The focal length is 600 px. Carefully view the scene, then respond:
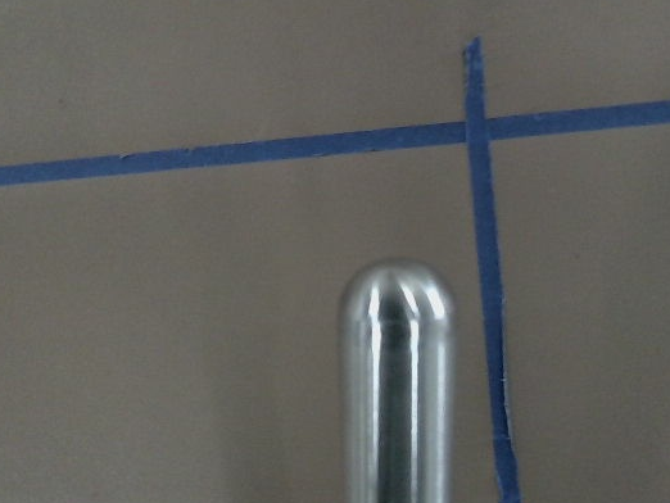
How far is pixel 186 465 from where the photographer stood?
0.283 meters

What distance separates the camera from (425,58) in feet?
0.886

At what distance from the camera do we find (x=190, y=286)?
11.20 inches

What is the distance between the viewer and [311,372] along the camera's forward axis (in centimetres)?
27.4

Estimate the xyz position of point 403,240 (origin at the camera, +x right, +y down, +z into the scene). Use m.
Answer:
(0.031, -0.005, 0.269)

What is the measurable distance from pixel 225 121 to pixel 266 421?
0.142 meters

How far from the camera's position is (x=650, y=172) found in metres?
0.254

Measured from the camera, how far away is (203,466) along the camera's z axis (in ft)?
0.923

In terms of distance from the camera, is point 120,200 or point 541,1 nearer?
point 541,1

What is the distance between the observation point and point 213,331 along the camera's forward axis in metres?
0.282

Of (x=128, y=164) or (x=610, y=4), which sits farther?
(x=128, y=164)

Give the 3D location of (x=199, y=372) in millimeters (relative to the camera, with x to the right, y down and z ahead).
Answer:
(-64, 58, 283)

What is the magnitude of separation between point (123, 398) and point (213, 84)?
0.156 meters

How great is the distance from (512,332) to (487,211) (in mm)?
55

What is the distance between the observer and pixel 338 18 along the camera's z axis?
10.89 inches

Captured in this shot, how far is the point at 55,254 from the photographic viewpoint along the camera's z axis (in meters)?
0.296

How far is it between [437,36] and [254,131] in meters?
0.093

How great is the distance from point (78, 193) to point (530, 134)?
213mm

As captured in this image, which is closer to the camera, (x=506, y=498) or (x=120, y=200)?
(x=506, y=498)

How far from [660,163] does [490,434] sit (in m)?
0.139

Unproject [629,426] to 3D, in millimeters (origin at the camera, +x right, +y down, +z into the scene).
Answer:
(128, 76, 252)
